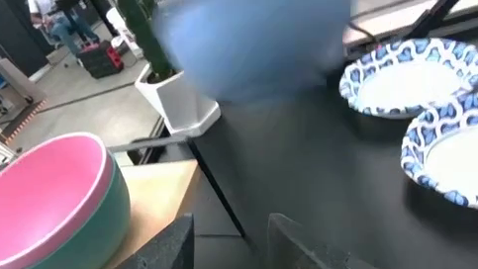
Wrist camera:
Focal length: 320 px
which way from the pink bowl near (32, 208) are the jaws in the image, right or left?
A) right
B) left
A

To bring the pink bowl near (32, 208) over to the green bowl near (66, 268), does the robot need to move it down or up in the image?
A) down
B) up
A

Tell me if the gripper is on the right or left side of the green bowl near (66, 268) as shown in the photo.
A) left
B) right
B

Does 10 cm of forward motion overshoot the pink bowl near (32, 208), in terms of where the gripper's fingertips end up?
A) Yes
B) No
B

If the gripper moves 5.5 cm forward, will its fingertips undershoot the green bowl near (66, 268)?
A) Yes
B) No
A

